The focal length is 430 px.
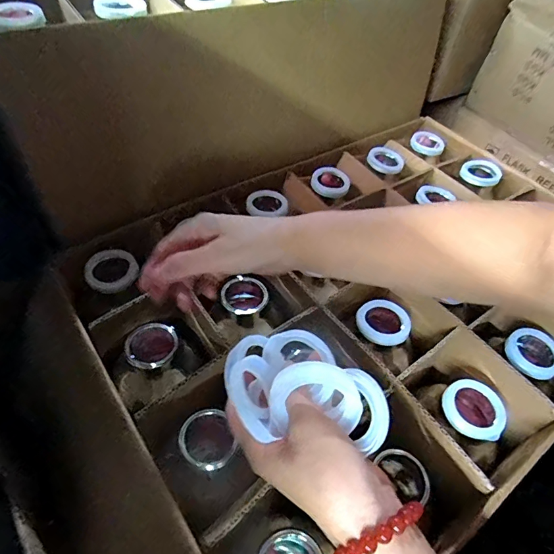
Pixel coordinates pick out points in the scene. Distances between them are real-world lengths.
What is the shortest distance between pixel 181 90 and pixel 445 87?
0.563 metres

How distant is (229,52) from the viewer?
53.1cm

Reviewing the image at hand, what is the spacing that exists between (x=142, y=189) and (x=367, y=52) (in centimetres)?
42.1

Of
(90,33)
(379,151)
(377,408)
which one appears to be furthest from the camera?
(379,151)

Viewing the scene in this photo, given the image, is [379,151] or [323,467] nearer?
[323,467]

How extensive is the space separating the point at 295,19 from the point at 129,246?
0.363 metres

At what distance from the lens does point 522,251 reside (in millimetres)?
318

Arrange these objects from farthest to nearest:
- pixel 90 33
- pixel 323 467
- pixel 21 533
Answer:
pixel 90 33, pixel 21 533, pixel 323 467

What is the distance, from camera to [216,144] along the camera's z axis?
0.580 meters

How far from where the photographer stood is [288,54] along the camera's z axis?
596 mm

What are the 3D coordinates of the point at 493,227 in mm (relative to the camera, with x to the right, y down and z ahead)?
(166, -38, 330)

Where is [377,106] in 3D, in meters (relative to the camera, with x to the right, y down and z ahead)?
(0.176, -0.298, 0.753)

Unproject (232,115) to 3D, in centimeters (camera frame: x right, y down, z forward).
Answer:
(-5.9, -21.6, 57.6)

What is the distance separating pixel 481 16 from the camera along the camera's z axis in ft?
2.477

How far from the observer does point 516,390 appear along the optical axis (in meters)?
0.444

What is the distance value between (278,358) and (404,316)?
20.9 cm

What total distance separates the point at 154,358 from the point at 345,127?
1.681ft

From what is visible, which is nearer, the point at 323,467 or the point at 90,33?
the point at 323,467

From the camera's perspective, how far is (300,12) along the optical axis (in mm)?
557

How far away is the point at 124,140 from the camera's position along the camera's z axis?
49.7 cm

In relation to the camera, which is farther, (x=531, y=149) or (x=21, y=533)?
(x=531, y=149)

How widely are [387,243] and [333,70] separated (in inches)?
16.73

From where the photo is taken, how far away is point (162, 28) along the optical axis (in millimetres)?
476
